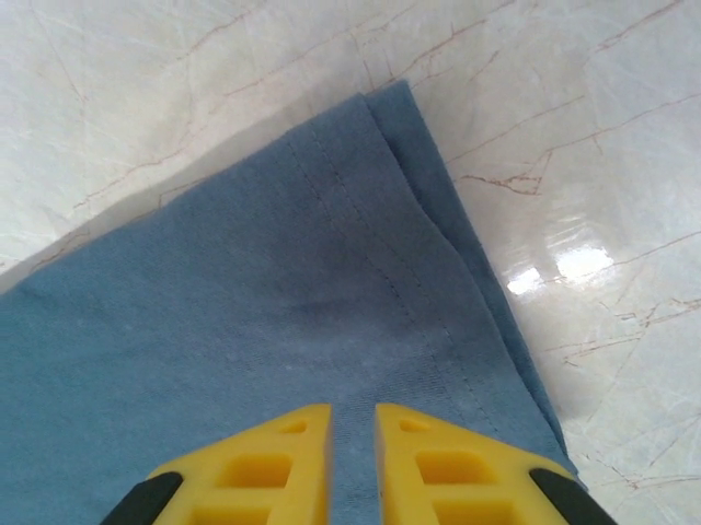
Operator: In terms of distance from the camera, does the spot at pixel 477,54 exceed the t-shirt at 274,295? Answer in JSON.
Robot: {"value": false}
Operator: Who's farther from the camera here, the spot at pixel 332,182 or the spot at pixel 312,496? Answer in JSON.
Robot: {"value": "spot at pixel 332,182"}
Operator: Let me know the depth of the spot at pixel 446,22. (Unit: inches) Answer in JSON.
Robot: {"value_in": 3.4}
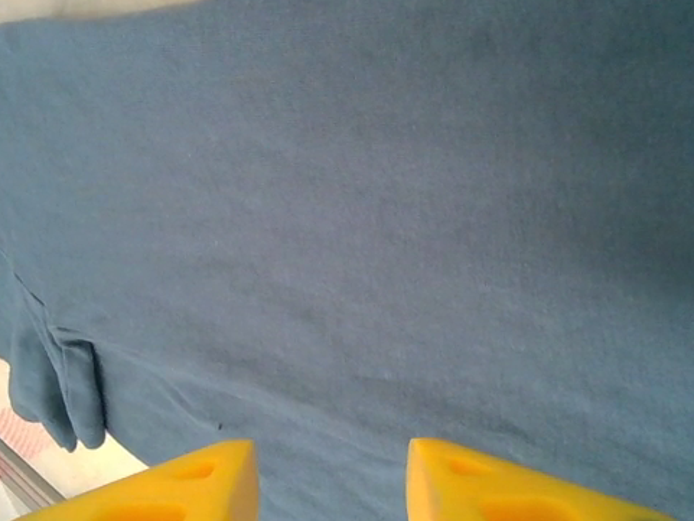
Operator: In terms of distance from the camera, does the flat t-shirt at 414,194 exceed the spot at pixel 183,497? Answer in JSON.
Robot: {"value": true}
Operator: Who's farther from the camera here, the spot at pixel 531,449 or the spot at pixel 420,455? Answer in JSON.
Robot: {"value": "spot at pixel 531,449"}
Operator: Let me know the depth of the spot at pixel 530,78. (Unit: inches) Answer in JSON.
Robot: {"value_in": 4.0}
